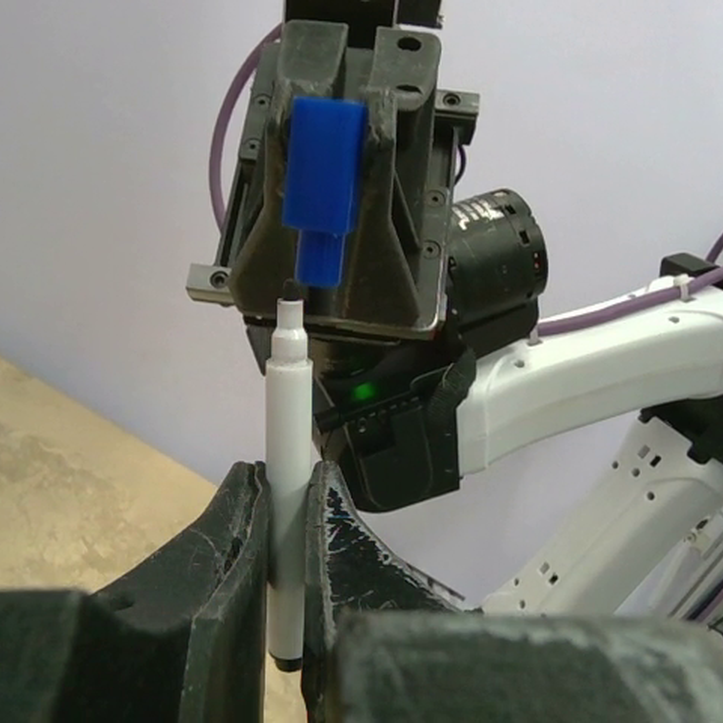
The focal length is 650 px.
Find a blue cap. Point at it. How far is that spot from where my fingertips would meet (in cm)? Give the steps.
Where the fingertips would meet: pixel (294, 473), depth: about 14.8 cm
Blue cap: pixel (329, 121), depth: about 11.2 cm
Forward = object depth - fingertip depth = 11.2 - 14.8 = -3.6 cm
Right of the fingertips: about 0.8 cm
Down from the fingertips: about -6.6 cm
Distance = sqrt(forward^2 + right^2 + down^2) = sqrt((-3.6)^2 + 0.8^2 + (-6.6)^2) = 7.6 cm
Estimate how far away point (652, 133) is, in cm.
64.7
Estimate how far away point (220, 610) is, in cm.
6.7
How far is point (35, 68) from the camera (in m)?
0.729
